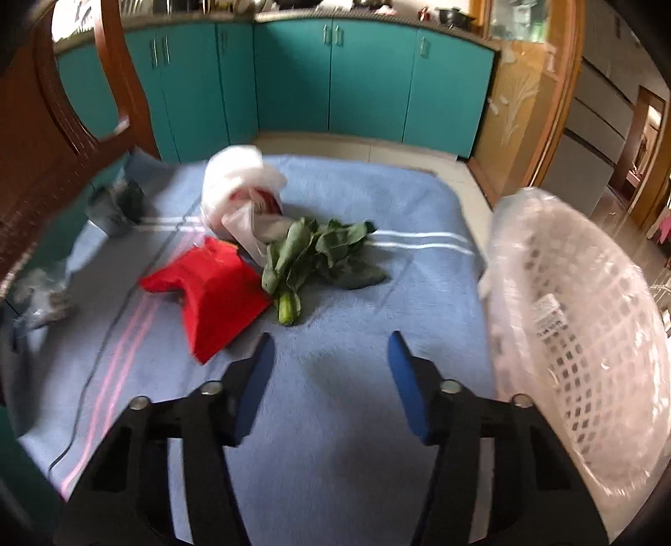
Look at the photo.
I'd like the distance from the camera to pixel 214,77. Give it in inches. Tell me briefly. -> Around 29.7 inches.
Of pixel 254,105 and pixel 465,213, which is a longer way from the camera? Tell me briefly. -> Pixel 254,105 is further.
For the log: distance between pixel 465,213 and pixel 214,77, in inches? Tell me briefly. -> Around 48.0 inches.
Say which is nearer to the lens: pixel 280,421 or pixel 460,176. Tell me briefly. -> It's pixel 280,421.
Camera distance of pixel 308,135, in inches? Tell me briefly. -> About 52.9 inches from the camera.
